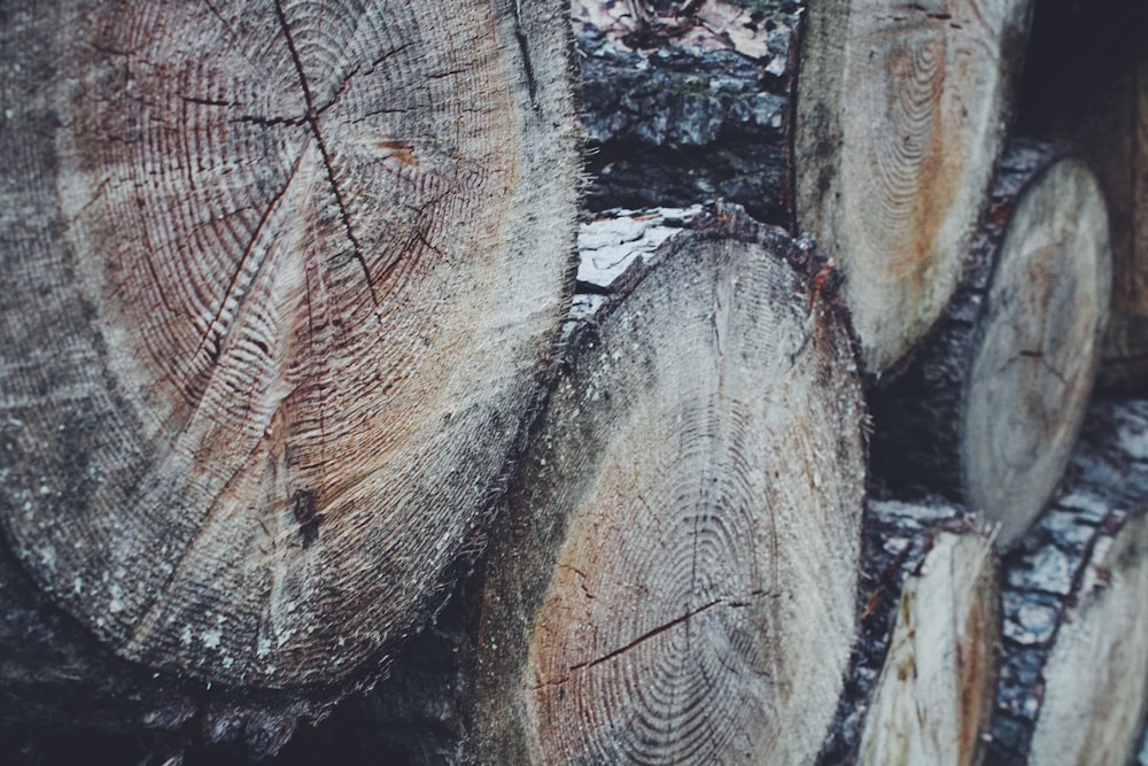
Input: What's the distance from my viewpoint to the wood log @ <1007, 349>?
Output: 906 millimeters
